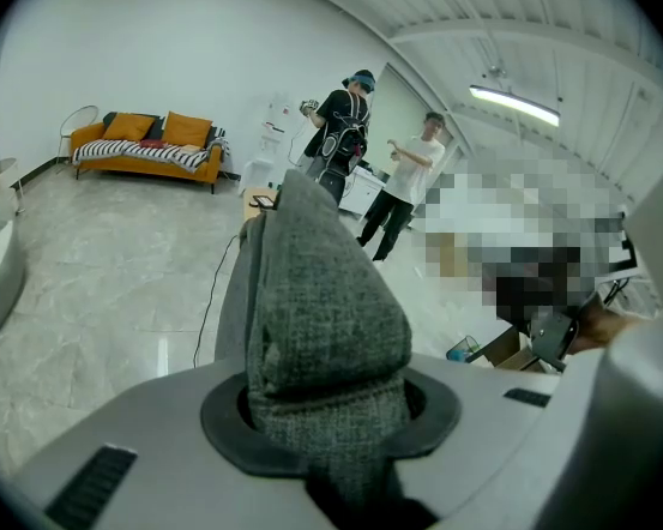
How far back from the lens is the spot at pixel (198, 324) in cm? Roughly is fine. 73
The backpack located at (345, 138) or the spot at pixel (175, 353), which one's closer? spot at pixel (175, 353)
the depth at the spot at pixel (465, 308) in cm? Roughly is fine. 233
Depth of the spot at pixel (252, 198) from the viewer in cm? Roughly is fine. 100
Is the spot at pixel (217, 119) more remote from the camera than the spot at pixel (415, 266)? No
